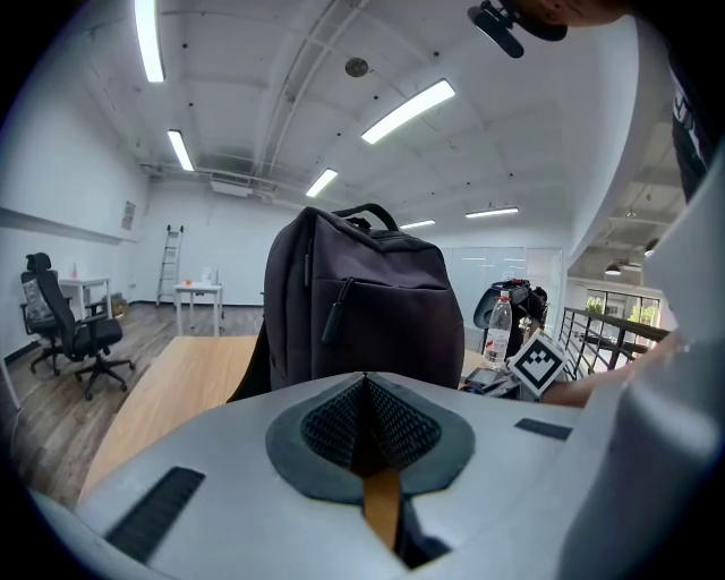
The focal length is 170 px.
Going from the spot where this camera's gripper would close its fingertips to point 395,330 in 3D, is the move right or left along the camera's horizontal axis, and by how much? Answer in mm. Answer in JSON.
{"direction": "right", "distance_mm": 25}

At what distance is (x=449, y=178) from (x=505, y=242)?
2.39 meters

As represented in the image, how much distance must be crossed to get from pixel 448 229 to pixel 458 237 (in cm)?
46.3

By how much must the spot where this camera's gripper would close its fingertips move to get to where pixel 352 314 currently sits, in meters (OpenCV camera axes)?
(-0.017, -0.031, 0.042)

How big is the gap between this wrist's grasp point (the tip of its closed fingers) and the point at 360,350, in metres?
0.04

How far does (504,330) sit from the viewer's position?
1.830 ft

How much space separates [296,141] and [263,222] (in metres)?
2.15

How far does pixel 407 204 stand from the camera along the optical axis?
5.25 metres

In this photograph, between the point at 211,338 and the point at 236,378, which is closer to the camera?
the point at 236,378

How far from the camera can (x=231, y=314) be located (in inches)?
124.66

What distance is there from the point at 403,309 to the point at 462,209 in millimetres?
6020

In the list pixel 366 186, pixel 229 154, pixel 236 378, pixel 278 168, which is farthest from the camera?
pixel 366 186

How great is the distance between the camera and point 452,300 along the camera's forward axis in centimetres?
26.1

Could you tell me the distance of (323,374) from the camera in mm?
132

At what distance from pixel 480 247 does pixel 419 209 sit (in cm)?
238.0

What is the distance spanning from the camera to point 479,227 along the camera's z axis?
173.74 inches

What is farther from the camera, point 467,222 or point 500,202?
point 467,222

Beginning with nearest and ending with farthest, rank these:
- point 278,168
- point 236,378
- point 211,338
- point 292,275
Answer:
1. point 292,275
2. point 236,378
3. point 211,338
4. point 278,168

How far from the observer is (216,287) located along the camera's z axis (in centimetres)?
193.5

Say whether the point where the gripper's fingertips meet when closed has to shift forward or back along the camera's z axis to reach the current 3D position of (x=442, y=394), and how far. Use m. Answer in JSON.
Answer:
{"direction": "back", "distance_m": 0.038}

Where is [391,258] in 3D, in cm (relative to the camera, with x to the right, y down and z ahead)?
(4.7, -5.1, 27.8)

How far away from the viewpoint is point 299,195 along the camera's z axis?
4.15 m

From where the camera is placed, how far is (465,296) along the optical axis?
465.9 cm

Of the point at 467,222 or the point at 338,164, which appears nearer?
the point at 338,164

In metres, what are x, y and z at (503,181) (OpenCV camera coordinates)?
(3.335, -2.569, 2.989)

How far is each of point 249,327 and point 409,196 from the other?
5246mm

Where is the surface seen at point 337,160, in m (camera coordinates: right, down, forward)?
(-0.586, -2.908, 3.291)
